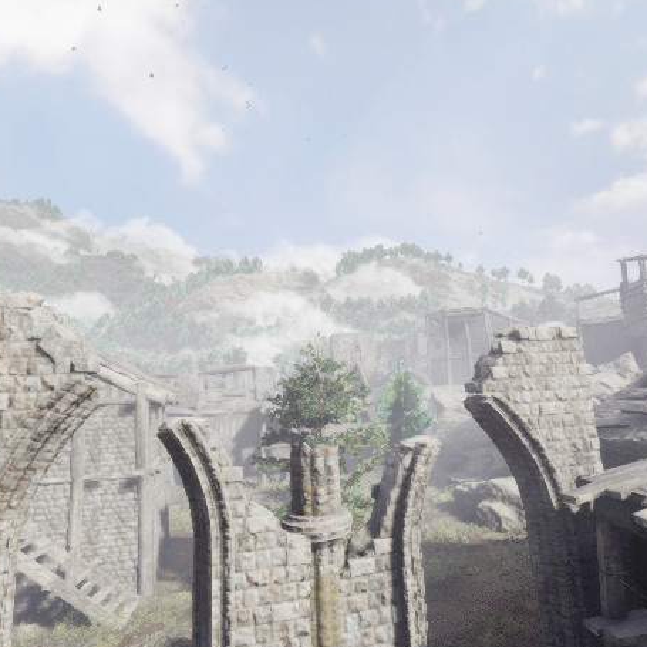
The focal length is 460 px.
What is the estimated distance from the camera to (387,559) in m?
9.16

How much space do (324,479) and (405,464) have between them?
178 centimetres

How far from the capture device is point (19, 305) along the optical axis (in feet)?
26.7

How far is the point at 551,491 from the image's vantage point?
10.4 m

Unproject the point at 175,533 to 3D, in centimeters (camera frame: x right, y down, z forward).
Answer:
(-786, 1118, 2474)

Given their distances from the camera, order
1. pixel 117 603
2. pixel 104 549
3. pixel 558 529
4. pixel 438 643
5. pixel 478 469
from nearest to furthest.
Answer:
pixel 558 529, pixel 438 643, pixel 117 603, pixel 104 549, pixel 478 469

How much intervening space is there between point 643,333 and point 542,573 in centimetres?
2941

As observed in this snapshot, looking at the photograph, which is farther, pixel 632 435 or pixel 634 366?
pixel 634 366

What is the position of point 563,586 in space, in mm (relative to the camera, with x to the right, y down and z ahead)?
(5249, 5730, 10173)

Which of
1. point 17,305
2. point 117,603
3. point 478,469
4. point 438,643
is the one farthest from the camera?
point 478,469

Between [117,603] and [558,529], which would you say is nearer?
[558,529]

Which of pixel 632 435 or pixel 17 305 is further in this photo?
pixel 632 435

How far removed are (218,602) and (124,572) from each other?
1230 centimetres

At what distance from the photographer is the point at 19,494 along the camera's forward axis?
7.82 metres

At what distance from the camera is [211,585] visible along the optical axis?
26.4ft

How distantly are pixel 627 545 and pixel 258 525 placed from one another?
28.6 feet

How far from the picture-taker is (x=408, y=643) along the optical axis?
881cm

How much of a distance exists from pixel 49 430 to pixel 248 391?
30.4 meters

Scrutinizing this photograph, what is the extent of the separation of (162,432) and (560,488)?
28.6 ft

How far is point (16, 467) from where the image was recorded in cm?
763

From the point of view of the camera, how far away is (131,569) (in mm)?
17855

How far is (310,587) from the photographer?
8.67m

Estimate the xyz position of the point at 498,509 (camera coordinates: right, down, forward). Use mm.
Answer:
(8281, 8788, 21894)
